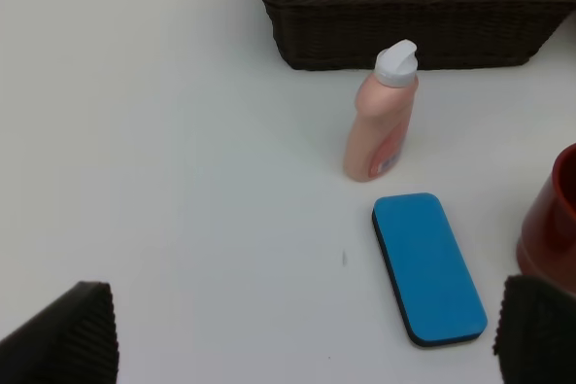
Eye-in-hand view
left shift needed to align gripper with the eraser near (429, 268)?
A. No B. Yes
A. No
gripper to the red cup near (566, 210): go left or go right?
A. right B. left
A. right
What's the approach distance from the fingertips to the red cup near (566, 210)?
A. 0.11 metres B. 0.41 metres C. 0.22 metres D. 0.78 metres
C. 0.22 metres
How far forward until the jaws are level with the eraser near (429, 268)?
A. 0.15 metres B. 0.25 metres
B. 0.25 metres
